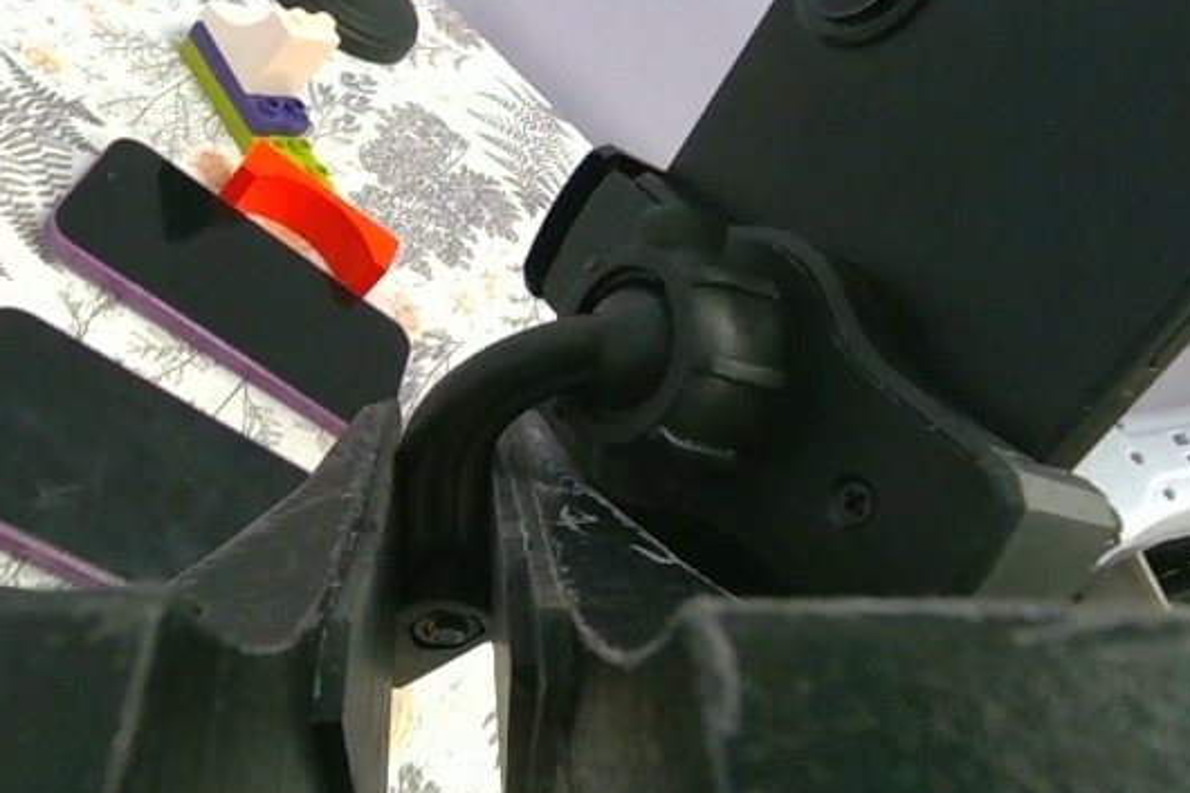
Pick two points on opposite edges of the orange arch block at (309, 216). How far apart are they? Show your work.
True size ≈ 7.4 cm
Opposite edges: (240, 166), (386, 271)
Size in pixels = √((386 - 240)² + (271 - 166)²) = 180 px
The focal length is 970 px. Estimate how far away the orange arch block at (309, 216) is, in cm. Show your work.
Distance from the camera = focal length · true size / size in pixels = 970 · 7.4 / 180 = 39.9 cm
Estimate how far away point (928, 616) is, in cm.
3.3
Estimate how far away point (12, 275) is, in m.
0.319
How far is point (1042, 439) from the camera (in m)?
0.100
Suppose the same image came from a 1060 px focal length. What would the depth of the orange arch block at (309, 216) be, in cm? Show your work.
Distance from the camera = focal length · true size / size in pixels = 1060 · 7.4 / 180 = 43.6 cm
